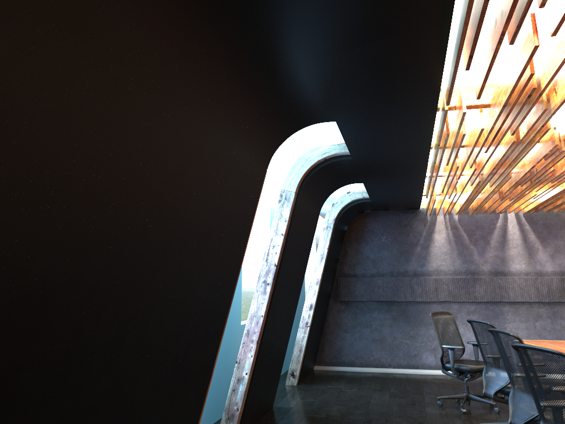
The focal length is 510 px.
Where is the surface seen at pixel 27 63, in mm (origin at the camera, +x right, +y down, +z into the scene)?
(-901, -521, 1735)

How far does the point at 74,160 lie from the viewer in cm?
212

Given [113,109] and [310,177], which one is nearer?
[113,109]

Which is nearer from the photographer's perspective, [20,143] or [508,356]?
[20,143]

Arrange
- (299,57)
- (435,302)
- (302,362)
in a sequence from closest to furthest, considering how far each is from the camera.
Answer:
(299,57) → (302,362) → (435,302)

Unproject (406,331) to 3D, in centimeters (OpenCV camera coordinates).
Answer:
(238, 225, 1025)

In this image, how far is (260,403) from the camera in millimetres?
6557

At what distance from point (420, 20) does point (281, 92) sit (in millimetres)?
1276

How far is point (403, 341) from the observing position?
1024cm

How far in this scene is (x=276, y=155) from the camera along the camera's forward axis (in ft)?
26.0

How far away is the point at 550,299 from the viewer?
9.72m

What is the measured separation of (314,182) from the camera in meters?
6.40

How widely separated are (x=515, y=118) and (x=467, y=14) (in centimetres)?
192

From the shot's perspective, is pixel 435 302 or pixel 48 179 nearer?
pixel 48 179

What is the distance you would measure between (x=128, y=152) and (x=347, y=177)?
485 centimetres

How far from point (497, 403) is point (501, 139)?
455 cm

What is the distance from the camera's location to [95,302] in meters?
2.56

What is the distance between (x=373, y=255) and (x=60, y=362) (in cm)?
863

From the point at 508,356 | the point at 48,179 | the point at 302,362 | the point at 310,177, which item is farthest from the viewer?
the point at 302,362

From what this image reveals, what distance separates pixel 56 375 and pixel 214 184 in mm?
1576

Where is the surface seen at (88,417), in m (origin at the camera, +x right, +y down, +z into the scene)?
(-0.99, 1.04, 2.78)

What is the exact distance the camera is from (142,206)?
8.97ft

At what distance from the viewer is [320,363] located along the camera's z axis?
34.6 ft
